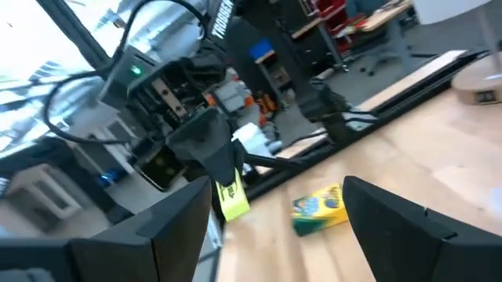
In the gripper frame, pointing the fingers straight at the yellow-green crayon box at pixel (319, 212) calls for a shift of 0.102 m to the right and 0.204 m down.
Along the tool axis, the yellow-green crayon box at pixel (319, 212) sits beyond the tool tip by 0.262 m.
